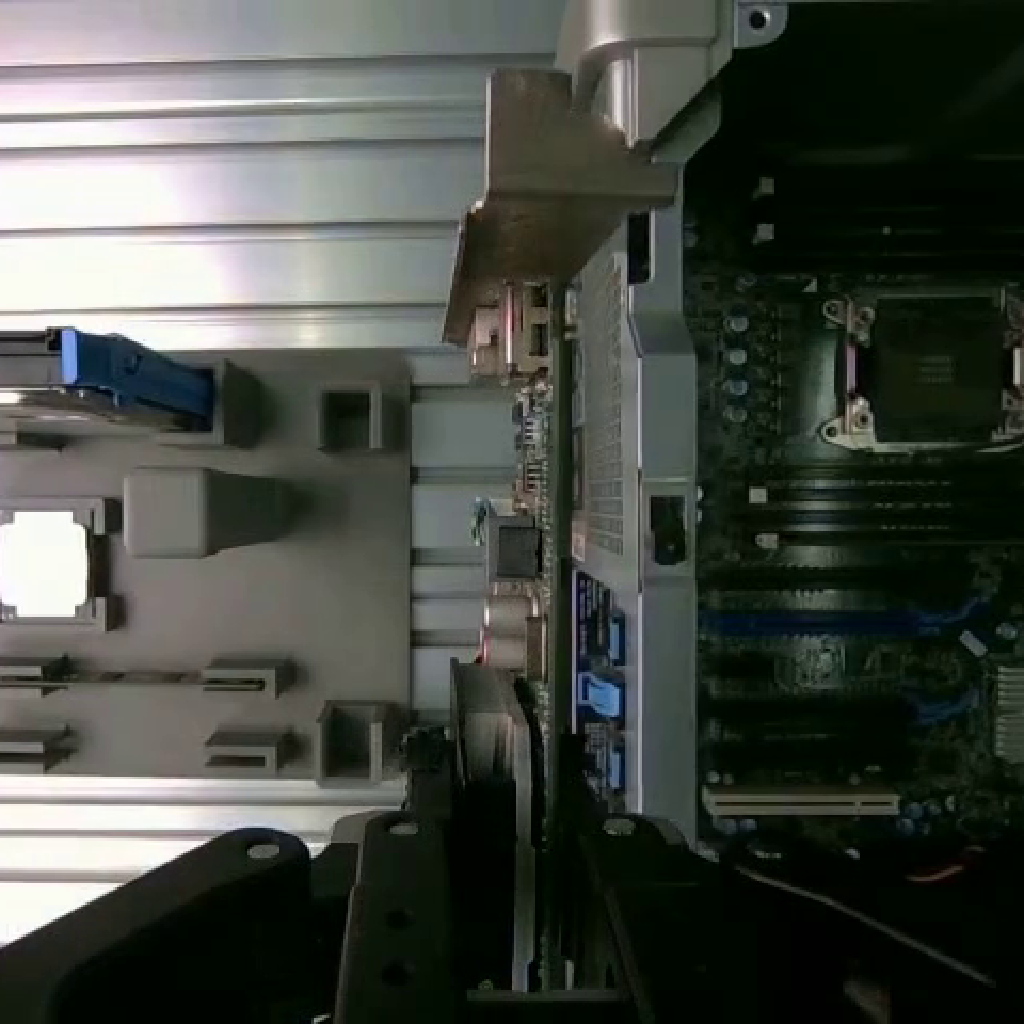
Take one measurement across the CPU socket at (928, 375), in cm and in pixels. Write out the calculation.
Real span: about 7.3 cm
Edge pixels: (928, 289), (928, 449)
Apparent span = 449 - 289 = 160 px
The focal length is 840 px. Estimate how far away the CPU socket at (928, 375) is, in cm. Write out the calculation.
Depth = focal length * real span / apparent span = 840 * 7.3 / 160 = 38.3 cm
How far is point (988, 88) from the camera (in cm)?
30.9
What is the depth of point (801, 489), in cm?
38.2
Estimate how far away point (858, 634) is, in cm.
38.4
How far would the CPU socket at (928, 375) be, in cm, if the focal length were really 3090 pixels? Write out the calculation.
Depth = focal length * real span / apparent span = 3090 * 7.3 / 160 = 141.0 cm
